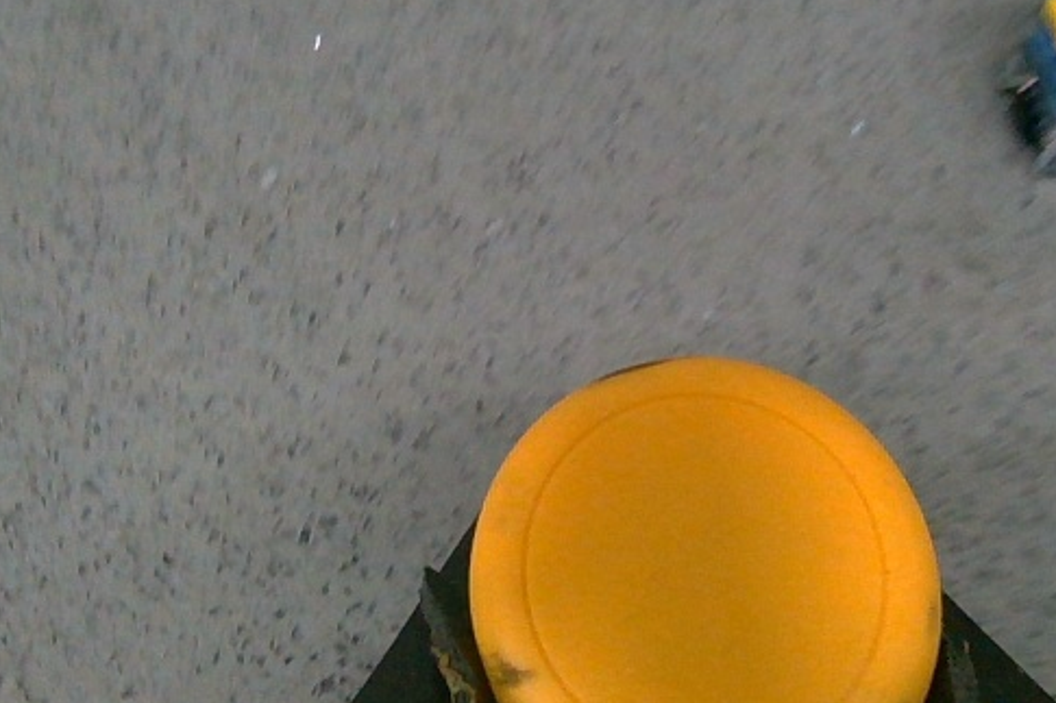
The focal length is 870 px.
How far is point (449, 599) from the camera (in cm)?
7.6
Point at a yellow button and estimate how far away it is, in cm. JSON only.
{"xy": [706, 575], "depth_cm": 6.9}
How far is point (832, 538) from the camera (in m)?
0.070
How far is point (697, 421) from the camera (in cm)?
7.5
